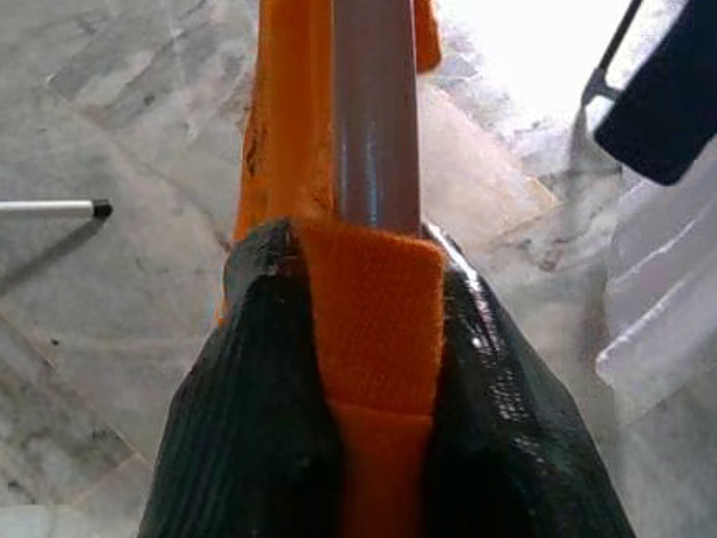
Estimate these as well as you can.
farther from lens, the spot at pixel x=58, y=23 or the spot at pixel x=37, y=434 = the spot at pixel x=58, y=23
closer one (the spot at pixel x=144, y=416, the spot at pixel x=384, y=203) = the spot at pixel x=384, y=203
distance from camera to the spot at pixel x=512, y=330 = 7.0cm
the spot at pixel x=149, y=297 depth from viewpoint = 89.6cm
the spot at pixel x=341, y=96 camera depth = 7.3cm
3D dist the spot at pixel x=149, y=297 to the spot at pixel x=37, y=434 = 21.9cm
